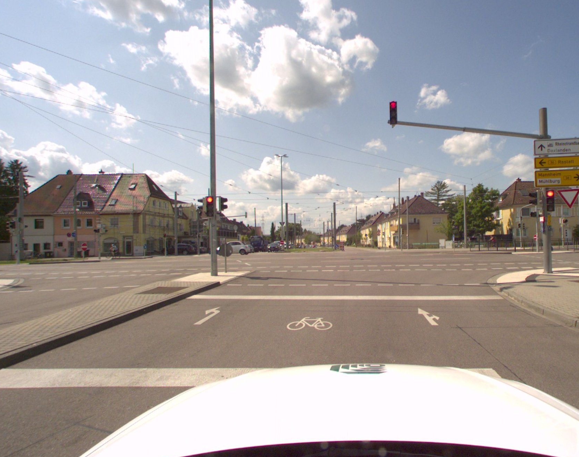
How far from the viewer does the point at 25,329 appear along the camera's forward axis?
613 centimetres

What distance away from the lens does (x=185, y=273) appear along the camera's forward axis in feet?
54.0

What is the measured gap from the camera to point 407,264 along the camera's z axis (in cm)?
1688

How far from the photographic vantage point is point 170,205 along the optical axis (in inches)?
2435

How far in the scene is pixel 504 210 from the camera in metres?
45.5

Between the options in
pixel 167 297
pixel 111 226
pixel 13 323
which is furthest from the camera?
pixel 111 226

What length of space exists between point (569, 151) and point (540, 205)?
133ft

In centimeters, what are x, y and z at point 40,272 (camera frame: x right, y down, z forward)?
(-1303, 236, 2107)

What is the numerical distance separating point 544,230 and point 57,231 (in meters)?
69.9

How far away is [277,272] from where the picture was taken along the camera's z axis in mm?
15126

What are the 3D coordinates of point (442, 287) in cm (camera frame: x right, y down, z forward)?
(470, 179, 958)

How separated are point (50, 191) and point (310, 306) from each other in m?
62.7

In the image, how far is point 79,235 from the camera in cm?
5477

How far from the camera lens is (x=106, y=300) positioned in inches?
344

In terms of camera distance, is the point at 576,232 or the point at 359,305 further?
the point at 576,232

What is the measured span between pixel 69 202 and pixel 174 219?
16.4 metres

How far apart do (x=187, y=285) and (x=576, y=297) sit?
10314 millimetres

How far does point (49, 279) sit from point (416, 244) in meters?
45.2

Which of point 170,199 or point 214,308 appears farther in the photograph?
point 170,199

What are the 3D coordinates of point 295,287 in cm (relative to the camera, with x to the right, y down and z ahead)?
(27, 180, 1043)

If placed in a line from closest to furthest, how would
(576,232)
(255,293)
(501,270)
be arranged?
(255,293) → (501,270) → (576,232)

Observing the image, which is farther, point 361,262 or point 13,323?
point 361,262

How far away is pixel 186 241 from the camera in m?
63.7
